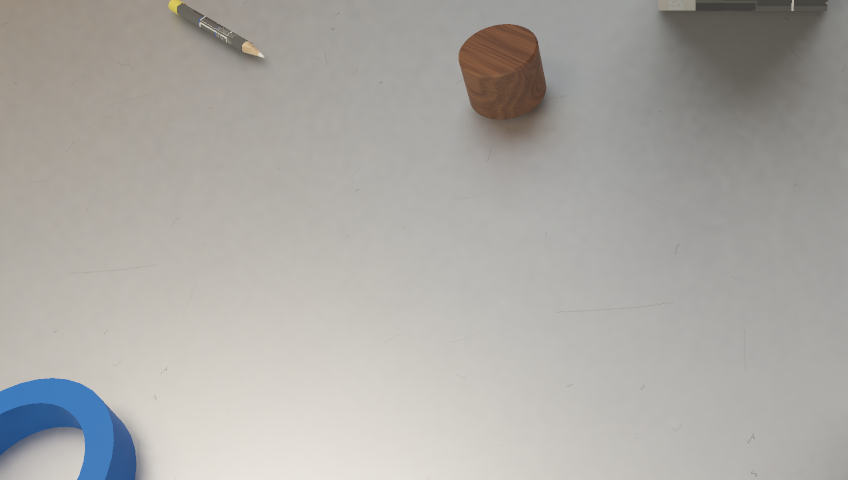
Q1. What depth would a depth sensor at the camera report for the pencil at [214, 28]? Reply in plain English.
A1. It's roughly 704 millimetres from the lens.

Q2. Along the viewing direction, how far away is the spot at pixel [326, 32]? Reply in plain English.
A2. Close to 685 millimetres.

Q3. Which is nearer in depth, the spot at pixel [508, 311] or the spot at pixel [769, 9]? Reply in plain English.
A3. The spot at pixel [508, 311], by the look of it.

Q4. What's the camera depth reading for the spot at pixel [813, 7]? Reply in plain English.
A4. It's roughly 579 millimetres from the lens.

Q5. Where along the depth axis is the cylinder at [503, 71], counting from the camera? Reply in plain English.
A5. The camera is 560 millimetres from the cylinder at [503, 71].

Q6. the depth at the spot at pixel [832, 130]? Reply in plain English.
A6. Looks like 520 millimetres.

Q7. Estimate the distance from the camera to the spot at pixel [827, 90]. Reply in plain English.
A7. 539 millimetres.

